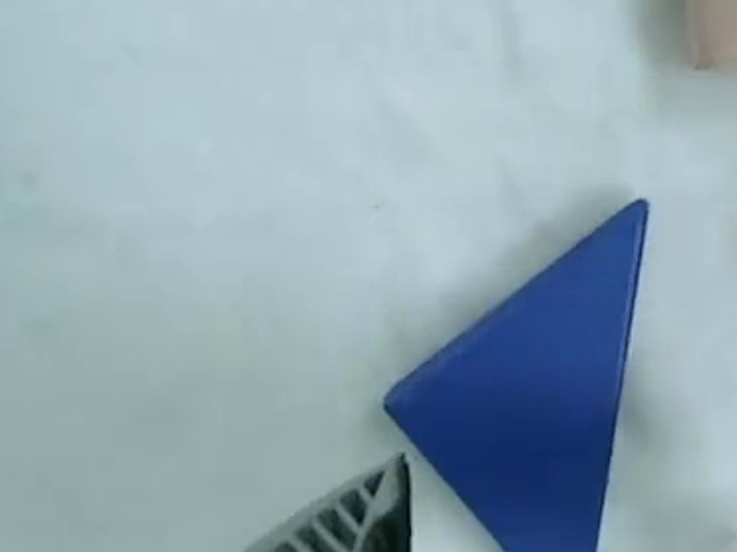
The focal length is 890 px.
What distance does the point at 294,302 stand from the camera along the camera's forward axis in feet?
0.465

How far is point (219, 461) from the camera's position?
148 mm

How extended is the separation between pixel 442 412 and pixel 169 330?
45 millimetres

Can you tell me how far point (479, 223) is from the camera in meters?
0.135

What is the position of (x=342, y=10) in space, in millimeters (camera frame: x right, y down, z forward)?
(-4, -38, 134)

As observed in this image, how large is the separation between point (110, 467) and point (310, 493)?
0.109 feet

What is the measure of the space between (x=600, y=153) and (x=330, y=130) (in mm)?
40

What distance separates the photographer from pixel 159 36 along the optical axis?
13.9 centimetres

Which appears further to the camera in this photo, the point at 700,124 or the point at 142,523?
the point at 142,523

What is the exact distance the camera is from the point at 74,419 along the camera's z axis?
0.151 m

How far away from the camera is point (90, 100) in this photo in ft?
0.466

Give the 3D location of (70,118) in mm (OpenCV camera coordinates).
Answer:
(-44, -24, 143)

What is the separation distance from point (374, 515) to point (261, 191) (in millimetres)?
55

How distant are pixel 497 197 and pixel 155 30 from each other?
0.056m

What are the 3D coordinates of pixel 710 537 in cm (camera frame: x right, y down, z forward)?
(5.5, 4.2, 13.8)

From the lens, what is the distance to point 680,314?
133mm

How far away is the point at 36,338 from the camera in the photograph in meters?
0.149

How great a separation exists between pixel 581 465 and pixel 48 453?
0.087m

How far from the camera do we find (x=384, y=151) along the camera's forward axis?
0.446 ft
